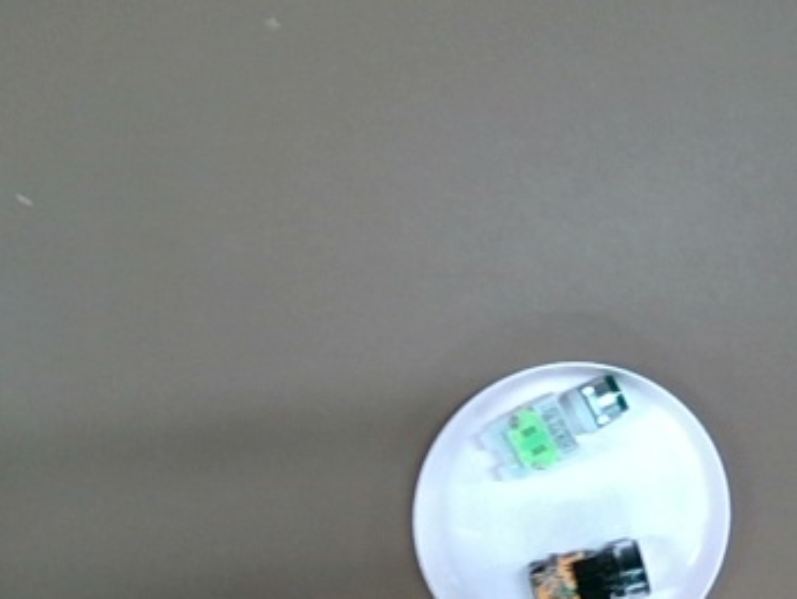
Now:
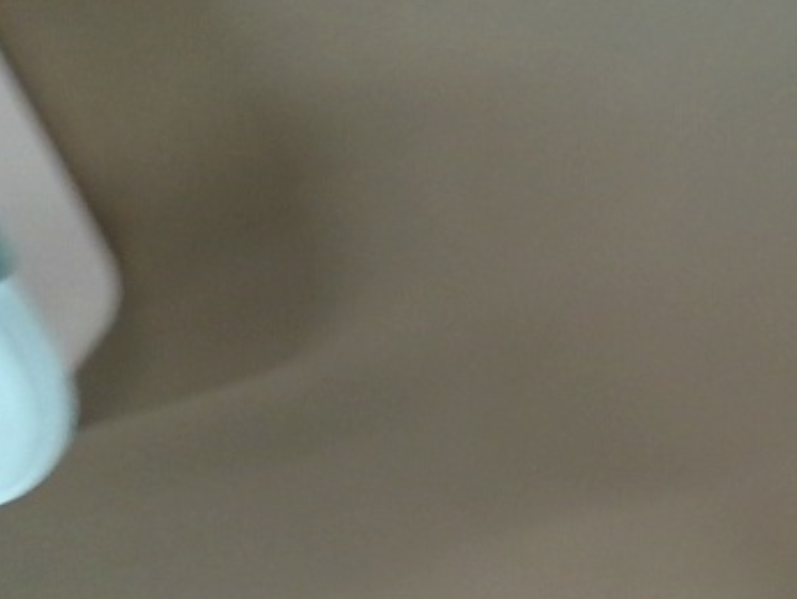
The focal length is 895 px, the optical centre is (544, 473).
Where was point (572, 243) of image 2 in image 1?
out of view
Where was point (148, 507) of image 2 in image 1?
out of view
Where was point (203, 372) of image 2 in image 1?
out of view
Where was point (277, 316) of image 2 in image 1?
out of view
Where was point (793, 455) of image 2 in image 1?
out of view
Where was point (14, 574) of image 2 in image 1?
out of view
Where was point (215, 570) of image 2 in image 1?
out of view
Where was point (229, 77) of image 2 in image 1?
out of view
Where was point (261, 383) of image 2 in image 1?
out of view
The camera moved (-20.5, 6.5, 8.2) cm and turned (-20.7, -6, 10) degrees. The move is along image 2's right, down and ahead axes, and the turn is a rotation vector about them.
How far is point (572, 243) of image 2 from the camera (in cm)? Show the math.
Match in image 1: out of view, so can't triangulate
Estimated depth ≈ 48.1 cm
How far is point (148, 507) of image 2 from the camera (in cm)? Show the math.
Match in image 1: out of view, so can't triangulate
Estimated depth ≈ 55.9 cm
